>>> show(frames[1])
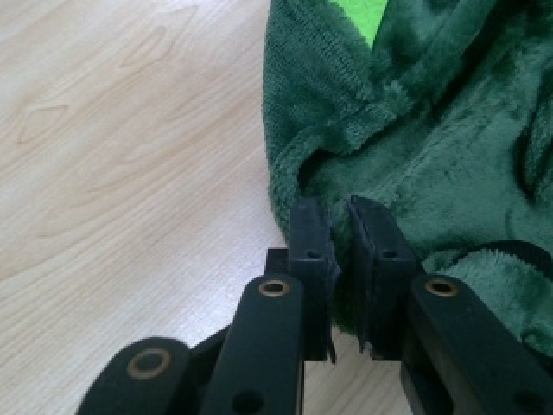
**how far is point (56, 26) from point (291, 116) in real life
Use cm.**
20.6

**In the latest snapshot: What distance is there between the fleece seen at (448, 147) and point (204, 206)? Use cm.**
12.5

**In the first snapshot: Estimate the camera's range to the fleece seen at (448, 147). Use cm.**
10.2

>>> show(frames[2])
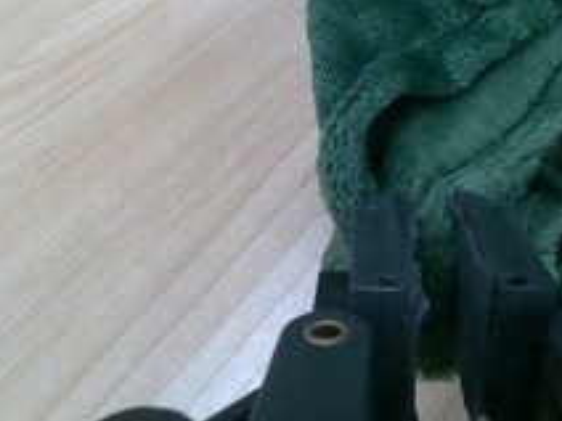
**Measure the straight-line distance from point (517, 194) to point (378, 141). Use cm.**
2.7

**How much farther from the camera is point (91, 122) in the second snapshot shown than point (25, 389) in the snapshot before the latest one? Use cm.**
3.9

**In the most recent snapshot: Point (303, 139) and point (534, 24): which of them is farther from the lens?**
point (303, 139)

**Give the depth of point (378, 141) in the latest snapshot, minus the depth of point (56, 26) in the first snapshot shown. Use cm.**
-13.1

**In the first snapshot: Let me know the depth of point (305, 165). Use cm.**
10.4

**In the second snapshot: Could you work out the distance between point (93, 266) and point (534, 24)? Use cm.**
14.5

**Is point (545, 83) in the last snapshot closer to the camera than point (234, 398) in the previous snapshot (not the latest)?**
No

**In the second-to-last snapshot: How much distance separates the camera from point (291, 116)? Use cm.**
10.8

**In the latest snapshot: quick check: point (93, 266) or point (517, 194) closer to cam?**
point (517, 194)

